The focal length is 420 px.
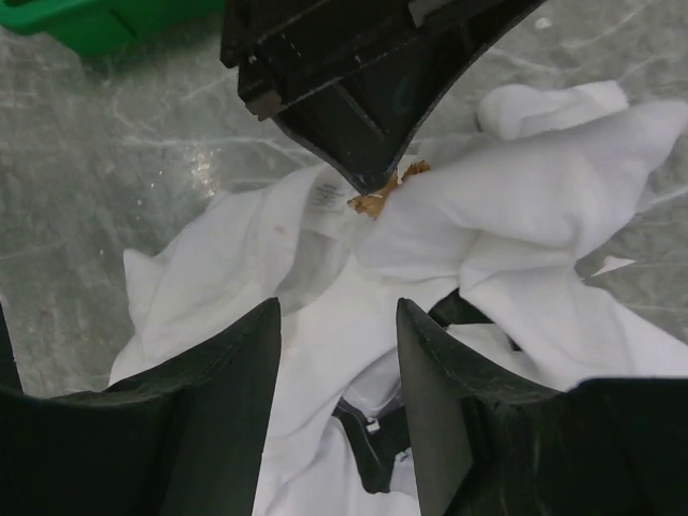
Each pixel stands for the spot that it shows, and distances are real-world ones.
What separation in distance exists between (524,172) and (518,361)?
0.148m

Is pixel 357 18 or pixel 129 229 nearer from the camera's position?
pixel 357 18

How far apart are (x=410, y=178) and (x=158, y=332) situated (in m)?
0.170

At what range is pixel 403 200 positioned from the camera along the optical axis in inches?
8.16

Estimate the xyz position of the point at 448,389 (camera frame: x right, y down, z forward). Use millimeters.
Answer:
(17, 23, 73)

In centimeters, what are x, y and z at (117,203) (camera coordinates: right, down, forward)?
(-16.9, -3.7, 30.2)

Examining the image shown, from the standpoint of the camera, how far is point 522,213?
0.608 ft

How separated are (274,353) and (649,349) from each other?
26.5 cm

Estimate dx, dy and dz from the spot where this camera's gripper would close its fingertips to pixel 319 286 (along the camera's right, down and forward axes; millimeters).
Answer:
(-17, 2, 135)

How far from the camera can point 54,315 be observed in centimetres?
29.8

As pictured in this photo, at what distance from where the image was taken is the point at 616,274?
0.283 meters

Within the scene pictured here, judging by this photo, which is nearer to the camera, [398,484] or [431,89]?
[431,89]

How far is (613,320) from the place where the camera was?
28.0cm

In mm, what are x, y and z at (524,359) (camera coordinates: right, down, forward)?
(114, 69, 280)

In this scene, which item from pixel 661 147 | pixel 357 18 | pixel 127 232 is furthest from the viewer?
pixel 127 232

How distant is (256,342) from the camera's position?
11.2 centimetres

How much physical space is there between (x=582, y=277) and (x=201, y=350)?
0.877 ft

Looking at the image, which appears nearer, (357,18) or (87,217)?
(357,18)

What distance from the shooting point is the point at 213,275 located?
25.2 centimetres

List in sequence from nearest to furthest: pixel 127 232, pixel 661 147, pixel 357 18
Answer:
pixel 357 18 → pixel 661 147 → pixel 127 232

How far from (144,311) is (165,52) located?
7.56 inches

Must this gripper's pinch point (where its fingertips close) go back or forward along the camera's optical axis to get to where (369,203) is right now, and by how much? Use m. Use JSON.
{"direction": "forward", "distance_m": 0.067}

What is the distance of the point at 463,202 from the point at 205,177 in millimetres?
191

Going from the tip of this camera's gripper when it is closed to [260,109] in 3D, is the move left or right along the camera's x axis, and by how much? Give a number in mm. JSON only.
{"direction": "left", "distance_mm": 20}

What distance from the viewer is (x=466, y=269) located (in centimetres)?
25.2

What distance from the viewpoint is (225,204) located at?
0.275 metres

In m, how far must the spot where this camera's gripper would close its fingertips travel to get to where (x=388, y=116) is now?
0.073
